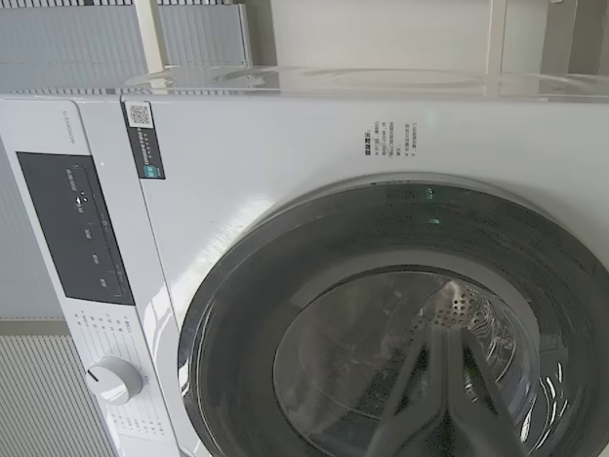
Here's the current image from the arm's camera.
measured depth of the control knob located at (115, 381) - 22.6 inches
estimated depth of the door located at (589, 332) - 15.8 inches
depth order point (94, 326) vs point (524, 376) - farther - point (94, 326)
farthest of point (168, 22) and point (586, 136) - point (168, 22)
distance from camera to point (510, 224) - 14.8 inches
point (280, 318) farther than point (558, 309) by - 2.8 inches
